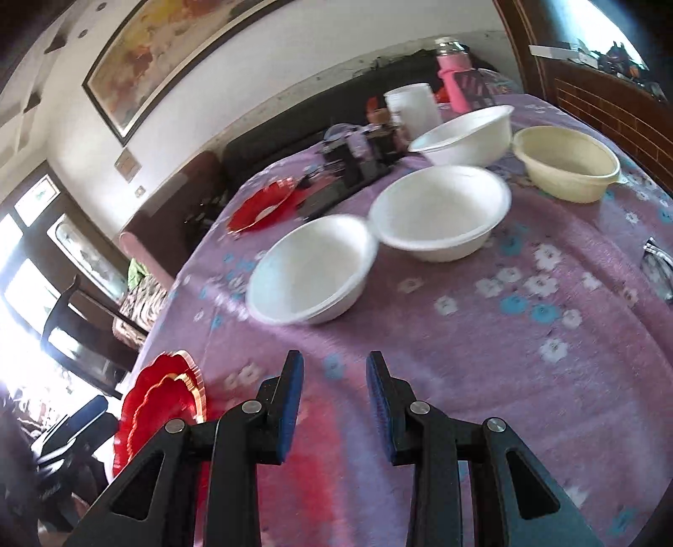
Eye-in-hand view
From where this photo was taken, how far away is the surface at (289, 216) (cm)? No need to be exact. 42 cm.
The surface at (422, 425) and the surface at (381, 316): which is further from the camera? The surface at (381, 316).
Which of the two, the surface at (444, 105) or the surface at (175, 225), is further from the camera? The surface at (175, 225).
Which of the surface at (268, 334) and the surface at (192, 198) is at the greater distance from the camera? The surface at (192, 198).
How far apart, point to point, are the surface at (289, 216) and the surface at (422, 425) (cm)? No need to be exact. 40 cm.
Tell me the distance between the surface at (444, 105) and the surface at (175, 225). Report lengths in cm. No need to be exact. 144 cm.
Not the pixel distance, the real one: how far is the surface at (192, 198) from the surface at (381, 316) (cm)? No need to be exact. 162 cm.
